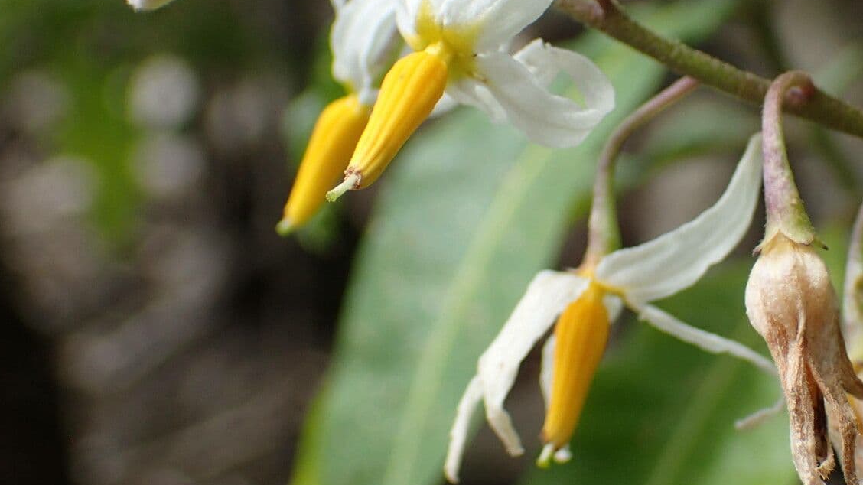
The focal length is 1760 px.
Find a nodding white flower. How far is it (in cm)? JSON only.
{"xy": [597, 313], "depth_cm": 8.8}
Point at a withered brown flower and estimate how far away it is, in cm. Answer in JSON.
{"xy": [811, 364], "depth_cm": 7.7}
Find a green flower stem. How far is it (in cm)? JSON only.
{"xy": [861, 275], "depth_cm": 8.6}
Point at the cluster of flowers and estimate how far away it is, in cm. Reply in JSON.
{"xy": [475, 65], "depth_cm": 8.2}
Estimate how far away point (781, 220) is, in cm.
7.8
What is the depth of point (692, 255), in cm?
8.7
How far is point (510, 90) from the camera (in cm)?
8.3
